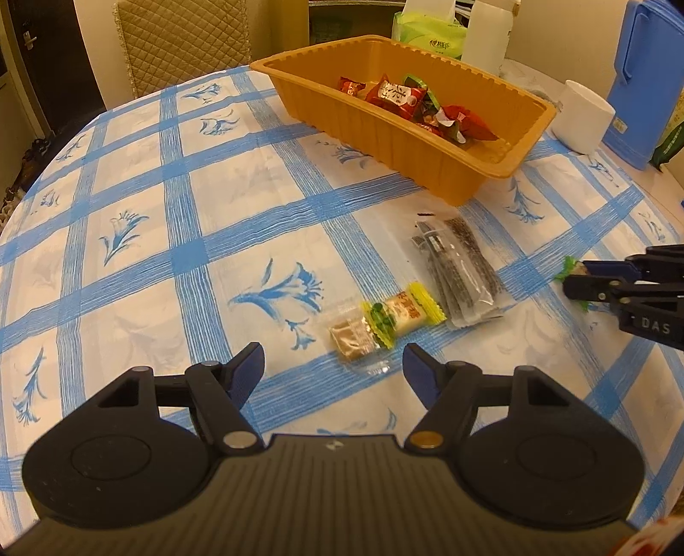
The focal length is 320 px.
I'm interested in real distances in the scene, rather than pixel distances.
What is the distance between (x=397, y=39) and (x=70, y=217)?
557mm

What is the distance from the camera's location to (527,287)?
0.208m

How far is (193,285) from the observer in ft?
0.674

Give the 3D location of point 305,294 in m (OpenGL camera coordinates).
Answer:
(-0.018, -0.016, -0.203)

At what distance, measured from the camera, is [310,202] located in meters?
0.250

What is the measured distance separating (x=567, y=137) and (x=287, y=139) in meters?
0.376

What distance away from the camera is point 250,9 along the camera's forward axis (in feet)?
2.980

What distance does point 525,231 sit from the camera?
24.1 cm

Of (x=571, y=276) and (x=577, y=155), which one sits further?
(x=577, y=155)

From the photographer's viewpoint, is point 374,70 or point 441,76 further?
point 374,70

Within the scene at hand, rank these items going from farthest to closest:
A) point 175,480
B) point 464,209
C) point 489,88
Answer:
point 489,88 → point 464,209 → point 175,480

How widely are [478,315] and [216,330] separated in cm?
16.0

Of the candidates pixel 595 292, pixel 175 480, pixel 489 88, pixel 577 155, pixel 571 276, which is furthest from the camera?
pixel 577 155

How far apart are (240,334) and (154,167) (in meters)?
0.220

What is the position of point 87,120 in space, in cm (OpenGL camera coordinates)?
(-222.5, 135.2, -198.5)

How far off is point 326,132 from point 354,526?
322mm

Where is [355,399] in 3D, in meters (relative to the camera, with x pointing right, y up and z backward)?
(0.012, -0.071, -0.166)

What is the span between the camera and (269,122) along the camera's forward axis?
323mm

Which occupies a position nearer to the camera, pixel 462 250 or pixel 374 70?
pixel 462 250

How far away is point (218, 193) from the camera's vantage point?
257mm

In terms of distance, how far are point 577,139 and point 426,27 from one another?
31.6 cm

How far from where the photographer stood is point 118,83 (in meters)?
0.887

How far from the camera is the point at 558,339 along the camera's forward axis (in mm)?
184
